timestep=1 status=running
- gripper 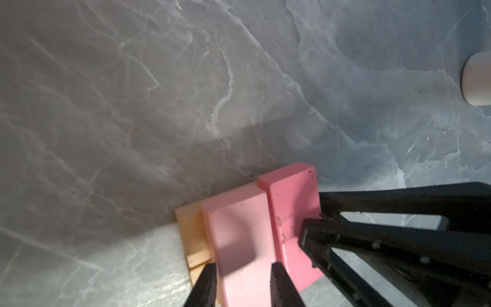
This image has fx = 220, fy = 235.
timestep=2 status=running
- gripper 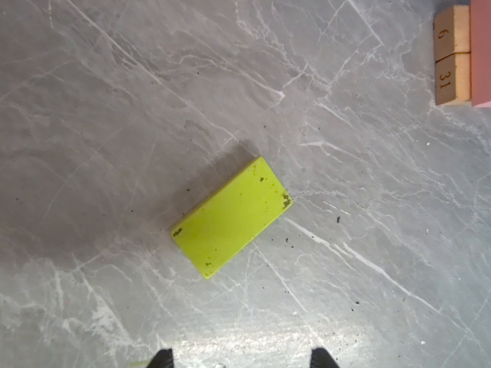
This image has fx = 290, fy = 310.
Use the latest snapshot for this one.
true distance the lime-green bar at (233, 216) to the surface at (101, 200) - 0.07 m
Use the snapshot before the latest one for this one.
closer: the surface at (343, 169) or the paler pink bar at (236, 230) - the paler pink bar at (236, 230)
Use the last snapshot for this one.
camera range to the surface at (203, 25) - 0.16 m
